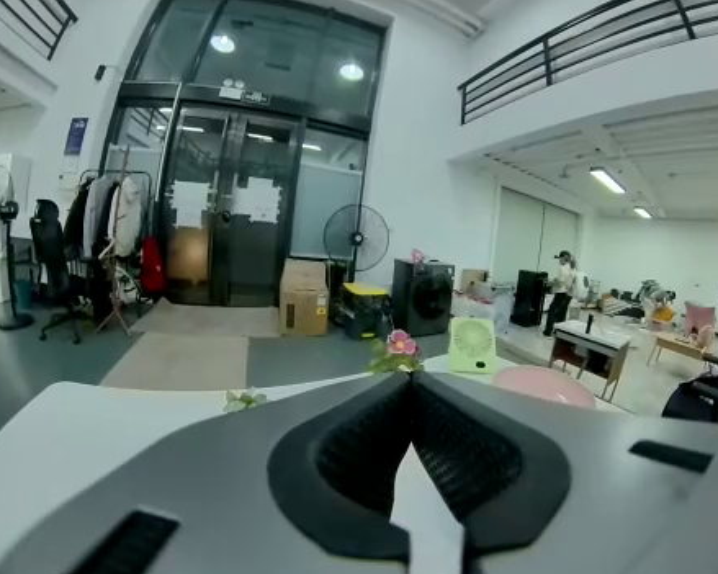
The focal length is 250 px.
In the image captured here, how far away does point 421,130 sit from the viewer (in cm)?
337.6

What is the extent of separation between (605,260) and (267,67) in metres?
9.069

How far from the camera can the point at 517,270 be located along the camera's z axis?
4728 mm

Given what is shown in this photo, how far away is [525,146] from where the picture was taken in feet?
9.456

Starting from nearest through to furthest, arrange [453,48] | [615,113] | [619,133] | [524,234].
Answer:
[615,113] < [619,133] < [453,48] < [524,234]

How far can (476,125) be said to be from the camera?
2897 millimetres

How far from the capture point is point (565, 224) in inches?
199.47

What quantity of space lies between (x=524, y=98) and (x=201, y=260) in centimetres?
471.3

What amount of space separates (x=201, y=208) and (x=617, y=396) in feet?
18.310

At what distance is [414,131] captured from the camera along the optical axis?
3361 mm

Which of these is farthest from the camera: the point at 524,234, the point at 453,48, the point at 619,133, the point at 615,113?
the point at 524,234

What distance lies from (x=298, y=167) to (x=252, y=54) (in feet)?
6.494

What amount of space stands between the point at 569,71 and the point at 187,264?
5.527 meters

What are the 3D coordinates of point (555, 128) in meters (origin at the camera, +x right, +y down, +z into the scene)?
(2.085, -1.705, 1.824)

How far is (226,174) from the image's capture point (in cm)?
310.5

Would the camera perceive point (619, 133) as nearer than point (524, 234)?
Yes

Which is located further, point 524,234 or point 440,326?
point 524,234

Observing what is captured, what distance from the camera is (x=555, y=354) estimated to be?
203.7 centimetres

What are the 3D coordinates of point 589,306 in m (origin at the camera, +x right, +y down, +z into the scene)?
(6.359, 0.786, 5.204)

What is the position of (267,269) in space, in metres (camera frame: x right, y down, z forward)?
(-1.316, -0.238, 3.573)

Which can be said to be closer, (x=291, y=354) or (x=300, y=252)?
(x=291, y=354)

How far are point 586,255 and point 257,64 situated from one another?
897.1 cm

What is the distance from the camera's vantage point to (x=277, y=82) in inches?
116.45
